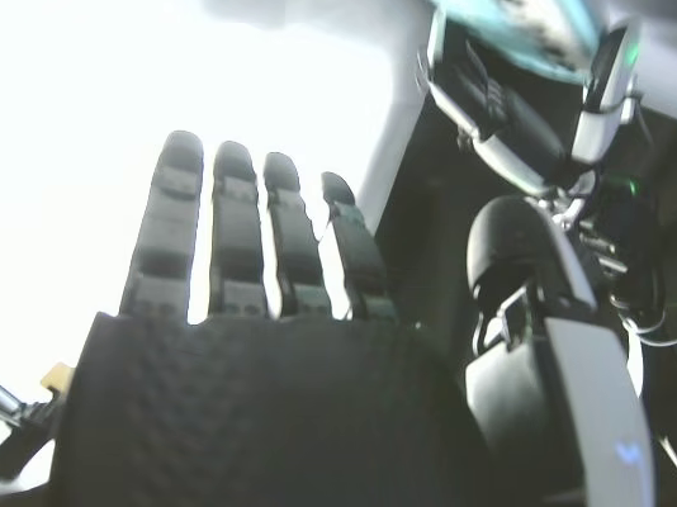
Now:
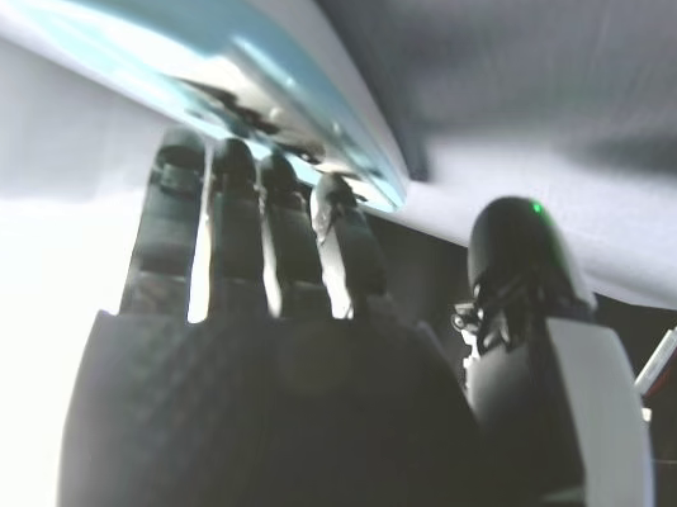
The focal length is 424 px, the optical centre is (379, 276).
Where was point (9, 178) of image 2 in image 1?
out of view
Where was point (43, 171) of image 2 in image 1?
out of view
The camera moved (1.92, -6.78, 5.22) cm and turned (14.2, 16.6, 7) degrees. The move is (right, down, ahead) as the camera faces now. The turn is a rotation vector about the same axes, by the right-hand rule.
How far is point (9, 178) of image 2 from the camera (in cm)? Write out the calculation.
In image 1: out of view, so can't triangulate
Depth by eye ≈ 38.2 cm
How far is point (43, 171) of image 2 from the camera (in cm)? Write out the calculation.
In image 1: out of view, so can't triangulate
Depth by eye ≈ 40.2 cm
